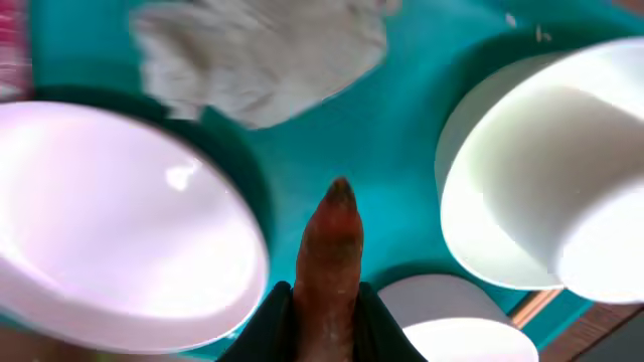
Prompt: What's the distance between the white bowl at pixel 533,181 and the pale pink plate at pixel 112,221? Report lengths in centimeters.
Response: 22

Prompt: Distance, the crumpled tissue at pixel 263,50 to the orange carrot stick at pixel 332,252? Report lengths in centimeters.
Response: 10

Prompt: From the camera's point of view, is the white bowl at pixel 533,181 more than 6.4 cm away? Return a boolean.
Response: True

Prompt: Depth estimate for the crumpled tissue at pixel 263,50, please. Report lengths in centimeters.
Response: 14

